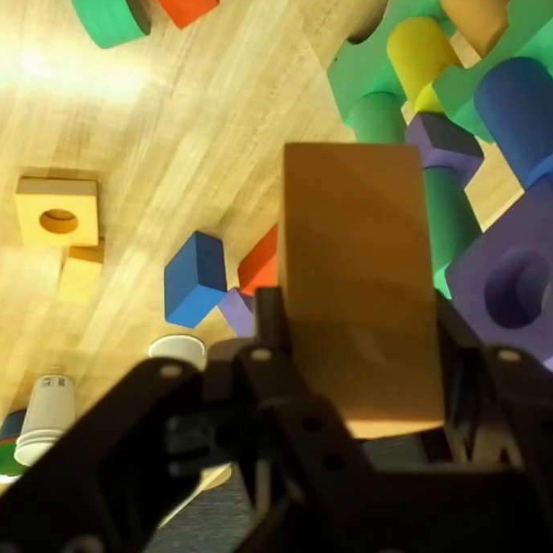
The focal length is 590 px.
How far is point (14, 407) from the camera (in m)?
0.917
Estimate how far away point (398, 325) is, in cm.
14.7
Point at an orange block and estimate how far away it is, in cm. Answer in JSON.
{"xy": [353, 238], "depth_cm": 15.5}
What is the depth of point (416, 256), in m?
0.154
